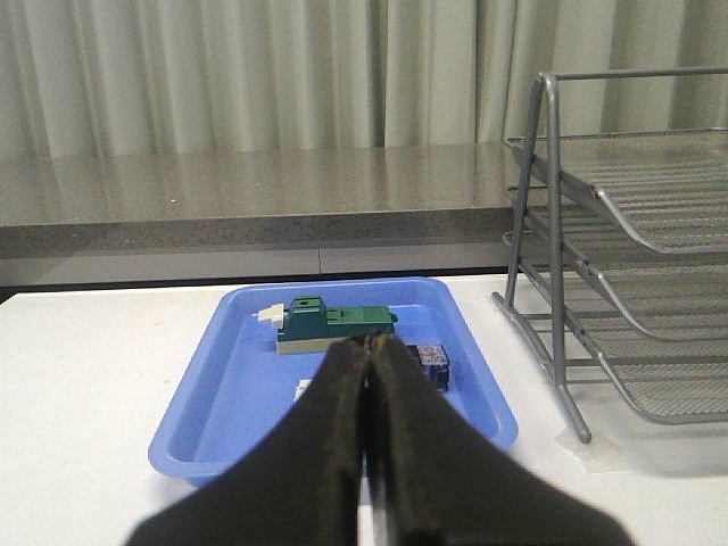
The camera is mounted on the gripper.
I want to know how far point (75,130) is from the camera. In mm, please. I'd say 1301 millimetres.
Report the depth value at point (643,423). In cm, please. It's 44.6 centimetres away.
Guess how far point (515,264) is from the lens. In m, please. It's 0.606 metres away.
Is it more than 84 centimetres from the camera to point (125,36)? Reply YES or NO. YES
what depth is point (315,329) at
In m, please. The depth is 0.561 metres.
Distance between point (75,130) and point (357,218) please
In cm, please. roughly 89.7 centimetres
